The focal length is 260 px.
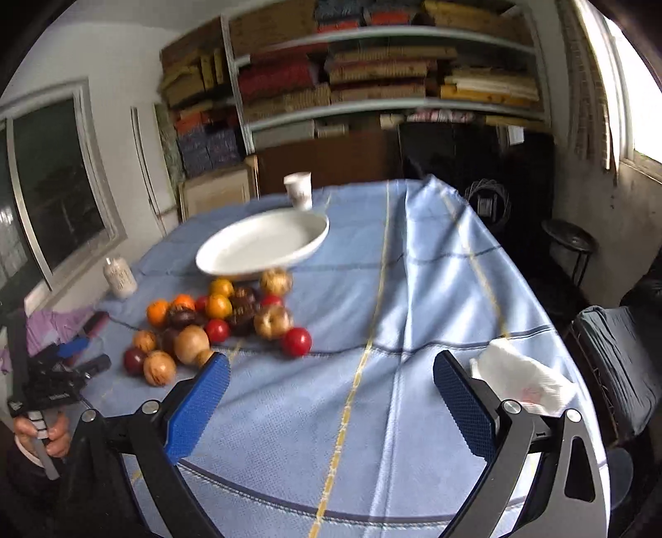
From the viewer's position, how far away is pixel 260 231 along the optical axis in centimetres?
54.2

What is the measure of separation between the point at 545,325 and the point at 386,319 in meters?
0.186

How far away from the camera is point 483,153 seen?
106.2cm

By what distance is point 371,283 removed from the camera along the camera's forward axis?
34.1cm

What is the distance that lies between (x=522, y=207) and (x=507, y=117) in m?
0.544

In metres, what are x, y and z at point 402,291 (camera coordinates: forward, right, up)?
(0.298, 0.084, -0.011)

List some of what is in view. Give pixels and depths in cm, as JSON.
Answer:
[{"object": "fruit", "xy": [215, 323], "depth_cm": 28.4}, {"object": "crumpled tissue", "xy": [524, 381], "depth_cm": 15.7}, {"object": "plate", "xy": [265, 244], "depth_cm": 49.1}]

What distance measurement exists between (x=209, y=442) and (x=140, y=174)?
1.783m

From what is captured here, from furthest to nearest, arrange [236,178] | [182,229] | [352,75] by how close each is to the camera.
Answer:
[236,178], [352,75], [182,229]

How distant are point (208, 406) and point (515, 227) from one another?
162.6 centimetres

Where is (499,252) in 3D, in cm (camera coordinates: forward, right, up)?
(32.0, 24.7, 4.4)

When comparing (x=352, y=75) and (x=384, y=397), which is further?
(x=352, y=75)

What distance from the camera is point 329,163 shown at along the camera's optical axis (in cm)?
136.1

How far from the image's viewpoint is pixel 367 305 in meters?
0.307

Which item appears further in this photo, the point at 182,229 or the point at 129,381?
the point at 182,229

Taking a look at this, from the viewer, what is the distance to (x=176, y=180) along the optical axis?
1.535m

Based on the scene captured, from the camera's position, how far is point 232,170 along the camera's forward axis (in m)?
1.452

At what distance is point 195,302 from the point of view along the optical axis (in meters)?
0.336
